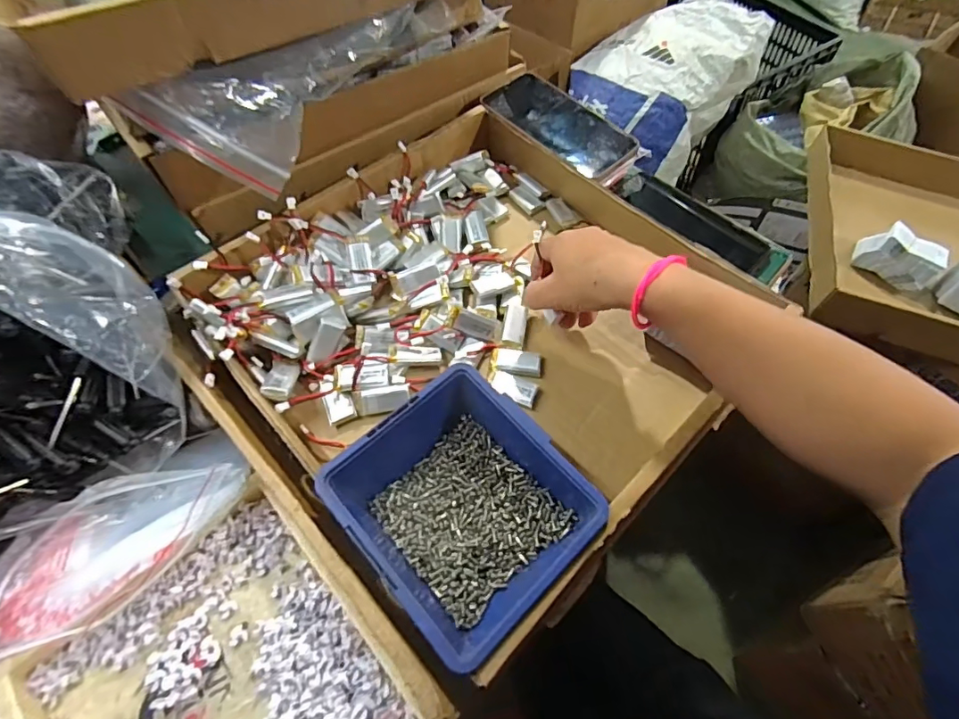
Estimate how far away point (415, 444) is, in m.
0.304
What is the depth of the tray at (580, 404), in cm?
41.3
